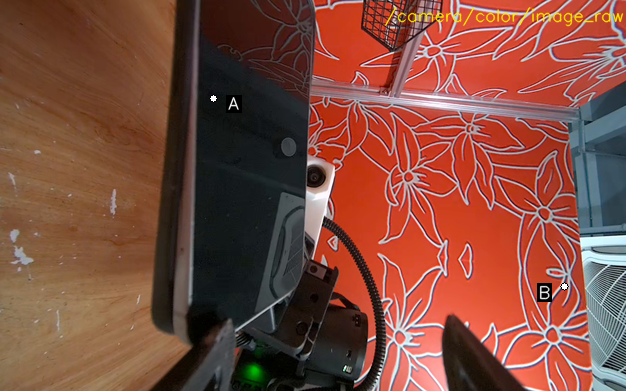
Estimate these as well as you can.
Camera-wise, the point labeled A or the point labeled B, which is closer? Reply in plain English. It's the point labeled A.
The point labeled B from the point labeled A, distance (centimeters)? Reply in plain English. Estimated: 93.2 cm.
